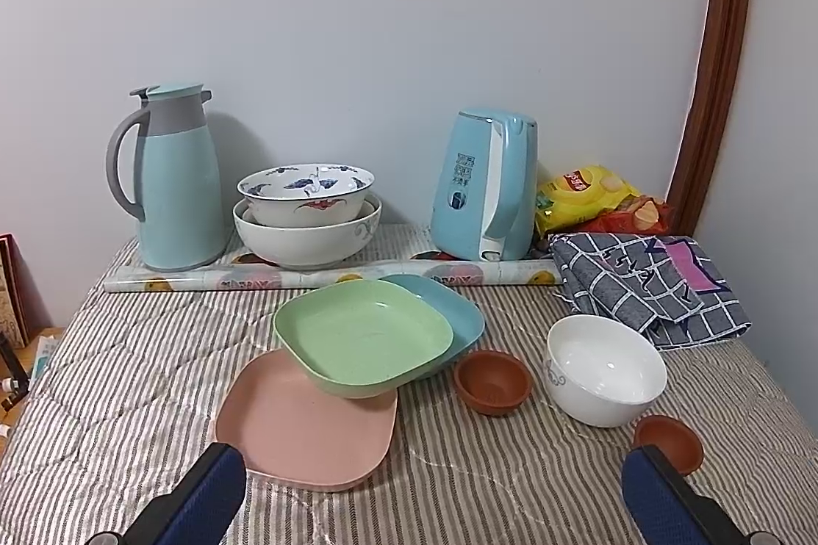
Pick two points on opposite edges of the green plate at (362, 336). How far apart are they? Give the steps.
Real span ≈ 13.2 cm
Edge pixels: (299, 362), (431, 307)
Span in pixels = √((431 − 299)² + (362 − 307)²) = 143 px
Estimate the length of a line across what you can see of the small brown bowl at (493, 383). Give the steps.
Real span ≈ 6.7 cm
Edge pixels: (466, 355), (517, 406)
Span in pixels = √((517 − 466)² + (406 − 355)²) = 72 px
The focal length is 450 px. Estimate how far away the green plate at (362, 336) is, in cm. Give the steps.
Depth = focal length × real span ÷ span in pixels = 450 × 13.2 ÷ 143 = 41.5 cm
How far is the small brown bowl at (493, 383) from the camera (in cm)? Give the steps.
Depth = focal length × real span ÷ span in pixels = 450 × 6.7 ÷ 72 = 41.9 cm
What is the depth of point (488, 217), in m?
0.560
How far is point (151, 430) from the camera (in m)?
0.333
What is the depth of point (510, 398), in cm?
41.1
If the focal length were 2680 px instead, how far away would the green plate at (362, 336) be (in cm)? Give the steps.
Depth = focal length × real span ÷ span in pixels = 2680 × 13.2 ÷ 143 = 247.4 cm
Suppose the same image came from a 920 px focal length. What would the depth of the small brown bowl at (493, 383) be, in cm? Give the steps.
Depth = focal length × real span ÷ span in pixels = 920 × 6.7 ÷ 72 = 85.6 cm
